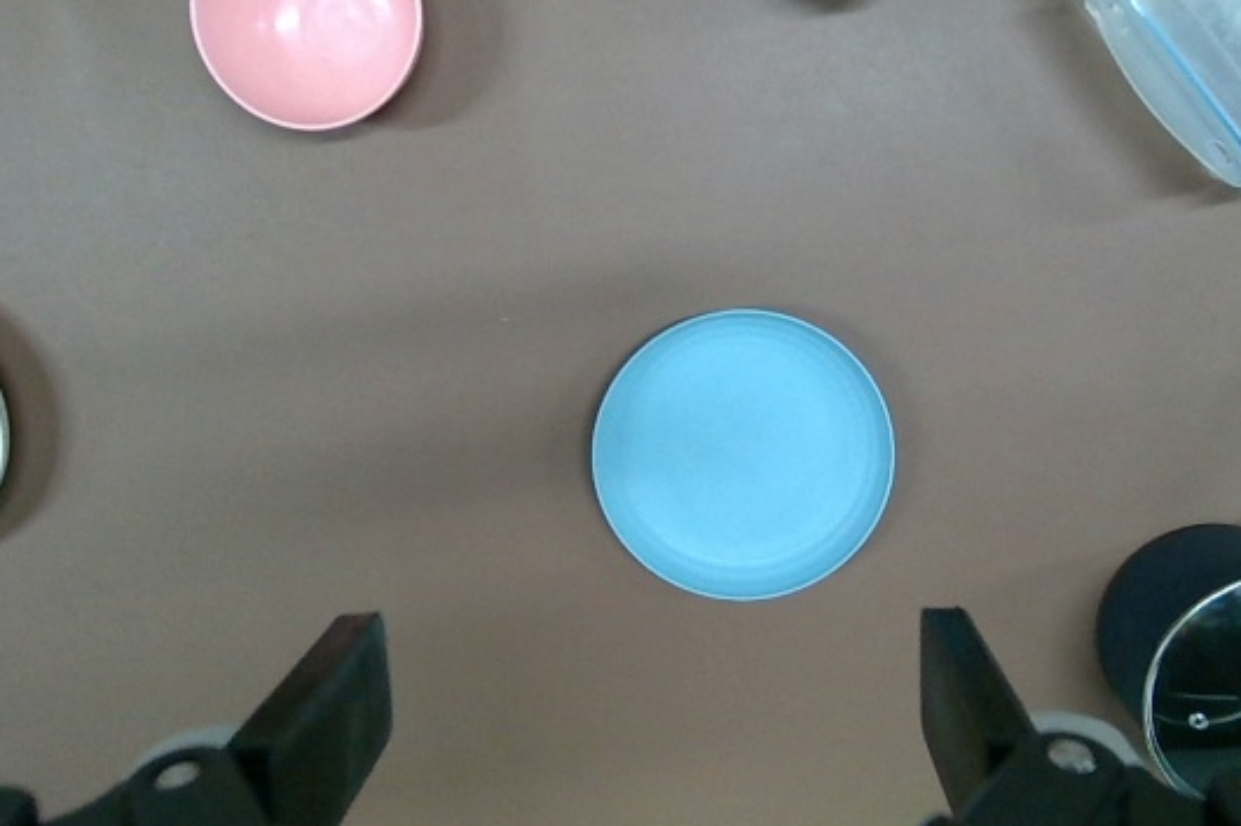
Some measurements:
- How far does the camera sit from the blue plate @ (745, 431) in cm?
- about 61.3 cm
- What's the blue plate @ (745, 431)'s width in cm?
- about 19.8 cm
